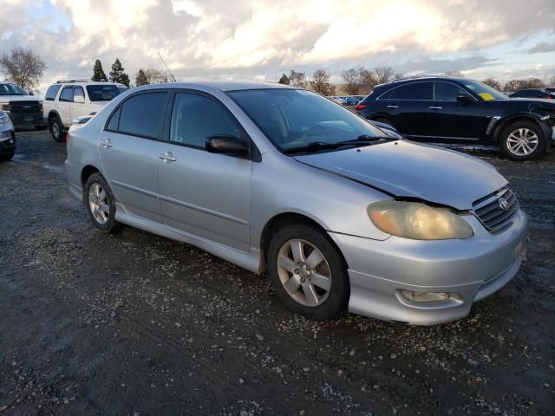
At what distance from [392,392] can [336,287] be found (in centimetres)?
69

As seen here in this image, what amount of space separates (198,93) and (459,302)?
8.52ft

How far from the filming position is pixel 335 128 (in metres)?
3.78

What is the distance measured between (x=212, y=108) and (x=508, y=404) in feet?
9.28

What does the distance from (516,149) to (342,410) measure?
781cm

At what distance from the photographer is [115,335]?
293 cm

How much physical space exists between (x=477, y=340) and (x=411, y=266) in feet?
2.42

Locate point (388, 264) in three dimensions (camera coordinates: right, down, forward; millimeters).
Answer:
(631, 322, 2535)

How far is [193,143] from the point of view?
3674mm

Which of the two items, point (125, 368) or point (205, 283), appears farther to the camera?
point (205, 283)

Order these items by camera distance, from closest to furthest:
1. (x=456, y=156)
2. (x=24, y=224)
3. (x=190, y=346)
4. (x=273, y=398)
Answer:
(x=273, y=398)
(x=190, y=346)
(x=456, y=156)
(x=24, y=224)

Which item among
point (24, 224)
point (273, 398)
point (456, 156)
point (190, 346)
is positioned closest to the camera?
point (273, 398)

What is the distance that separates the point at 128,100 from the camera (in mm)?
4527

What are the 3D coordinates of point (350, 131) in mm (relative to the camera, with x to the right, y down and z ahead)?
(626, -656, 3826)

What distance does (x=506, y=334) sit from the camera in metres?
2.80

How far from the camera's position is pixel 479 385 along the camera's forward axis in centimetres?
236

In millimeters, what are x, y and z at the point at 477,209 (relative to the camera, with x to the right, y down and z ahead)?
(1216, 8, 2723)

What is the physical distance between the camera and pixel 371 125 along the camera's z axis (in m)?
4.25

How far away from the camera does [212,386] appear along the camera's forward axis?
242 cm

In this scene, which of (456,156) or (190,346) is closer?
(190,346)

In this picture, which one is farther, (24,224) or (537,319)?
(24,224)

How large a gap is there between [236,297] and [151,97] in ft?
6.97

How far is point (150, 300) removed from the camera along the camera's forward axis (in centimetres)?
340
